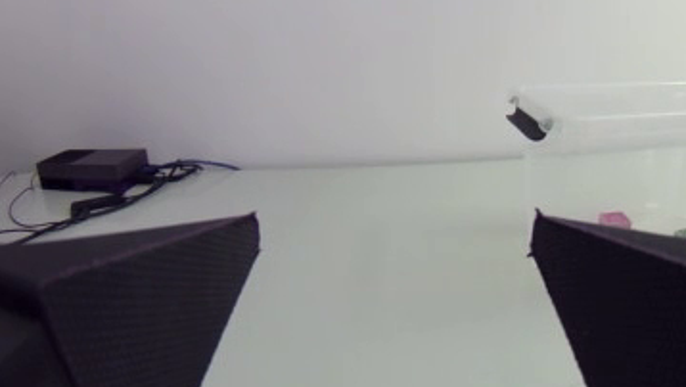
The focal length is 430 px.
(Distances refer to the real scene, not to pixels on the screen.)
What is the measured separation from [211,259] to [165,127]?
2.700 ft

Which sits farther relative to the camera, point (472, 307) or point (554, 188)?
point (472, 307)

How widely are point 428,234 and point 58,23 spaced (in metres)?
0.885

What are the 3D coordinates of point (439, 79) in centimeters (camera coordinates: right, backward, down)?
(16.9, -72.9, -19.9)

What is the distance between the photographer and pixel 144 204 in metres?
0.691

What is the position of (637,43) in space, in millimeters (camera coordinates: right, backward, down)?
(560, -653, -268)

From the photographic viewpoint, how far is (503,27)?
2.232 feet

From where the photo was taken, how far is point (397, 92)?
2.453ft

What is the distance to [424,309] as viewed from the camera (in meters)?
0.392

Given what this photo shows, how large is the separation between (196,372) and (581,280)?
0.267 feet

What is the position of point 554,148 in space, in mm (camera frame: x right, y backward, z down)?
(166, -312, -31)

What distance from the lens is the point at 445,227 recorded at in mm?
546

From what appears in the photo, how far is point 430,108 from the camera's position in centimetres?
75.2

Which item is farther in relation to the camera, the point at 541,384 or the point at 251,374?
the point at 251,374

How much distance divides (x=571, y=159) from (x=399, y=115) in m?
0.474

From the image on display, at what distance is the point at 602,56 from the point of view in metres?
0.674

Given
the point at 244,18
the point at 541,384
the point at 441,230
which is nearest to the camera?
the point at 541,384

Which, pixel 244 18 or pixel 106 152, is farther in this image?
pixel 106 152

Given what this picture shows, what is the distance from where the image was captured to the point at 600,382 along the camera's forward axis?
7.1cm

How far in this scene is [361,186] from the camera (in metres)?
0.707

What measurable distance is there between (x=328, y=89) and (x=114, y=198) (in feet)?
1.428

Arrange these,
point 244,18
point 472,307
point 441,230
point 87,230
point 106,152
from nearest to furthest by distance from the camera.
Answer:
point 472,307 → point 441,230 → point 87,230 → point 244,18 → point 106,152

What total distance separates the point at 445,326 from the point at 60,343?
0.354m
